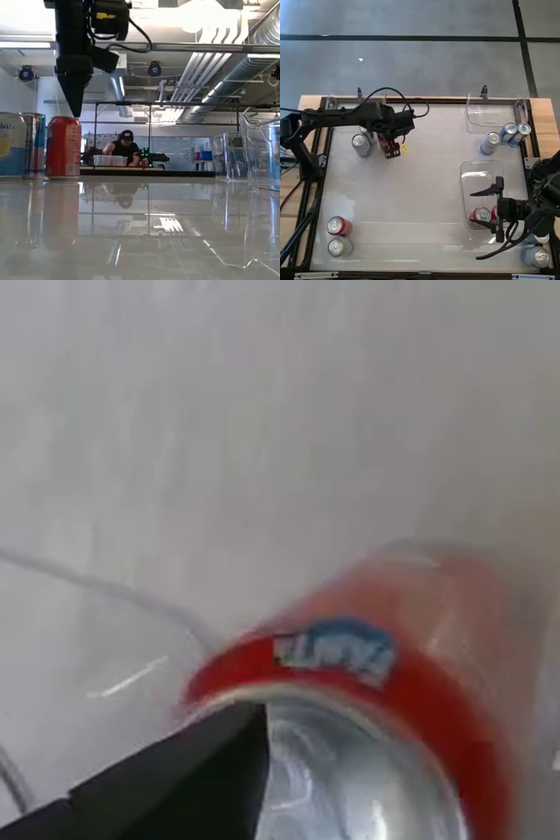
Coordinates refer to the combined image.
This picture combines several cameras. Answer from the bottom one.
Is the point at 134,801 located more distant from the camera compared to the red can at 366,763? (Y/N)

N

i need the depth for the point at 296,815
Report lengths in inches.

4.6 in

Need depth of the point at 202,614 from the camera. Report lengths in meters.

0.258 m

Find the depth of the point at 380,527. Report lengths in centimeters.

23.0 cm

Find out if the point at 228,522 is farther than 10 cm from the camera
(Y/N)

Y

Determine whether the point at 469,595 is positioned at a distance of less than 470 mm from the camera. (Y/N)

Y

